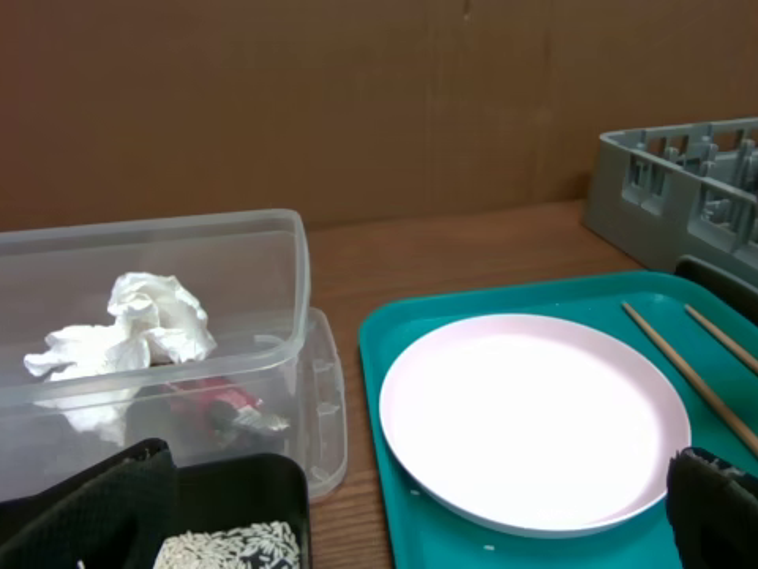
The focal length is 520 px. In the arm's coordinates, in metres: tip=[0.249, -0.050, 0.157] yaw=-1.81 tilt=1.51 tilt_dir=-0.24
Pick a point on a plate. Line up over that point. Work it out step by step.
Plate: pixel (526, 414)
Going straight down, the gripper lands: below the image
Error right in the image ~ 0.067 m
Error up in the image ~ 0.182 m
Image right, in the arm's axes = (cos(yaw), sin(yaw)) = (cos(-1.81), sin(-1.81)) = (-0.237, -0.972)
Image up, in the arm's axes = (-sin(yaw), cos(yaw)) = (0.972, -0.237)
Move = error right * image right + error up * image up = 0.067 * (-0.237, -0.972) + 0.182 * (0.972, -0.237) = (0.161, -0.108) m
Goal = tip + move = (0.249, -0.050) + (0.161, -0.108) = (0.410, -0.158) m
Length of the move = sqrt(0.161**2 + (-0.108)**2) = 0.194 m
Lined up already (within 0.02 m)? 0.194 >= 0.02, so no
